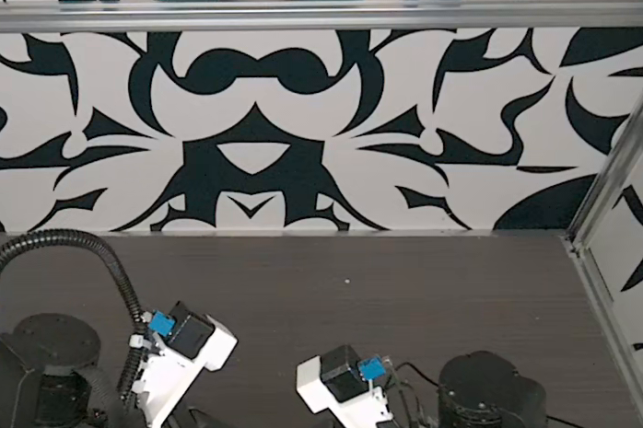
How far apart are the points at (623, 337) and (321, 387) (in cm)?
87.7
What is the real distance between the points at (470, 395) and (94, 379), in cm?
25.6
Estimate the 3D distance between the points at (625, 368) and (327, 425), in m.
0.769
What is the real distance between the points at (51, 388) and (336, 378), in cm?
20.2
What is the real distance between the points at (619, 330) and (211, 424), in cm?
93.4
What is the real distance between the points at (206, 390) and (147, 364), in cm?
4.6
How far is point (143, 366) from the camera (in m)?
0.496
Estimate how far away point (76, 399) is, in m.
0.451
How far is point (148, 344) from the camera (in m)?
0.495
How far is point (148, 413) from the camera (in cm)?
52.0
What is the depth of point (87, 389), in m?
0.458
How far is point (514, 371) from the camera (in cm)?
49.0
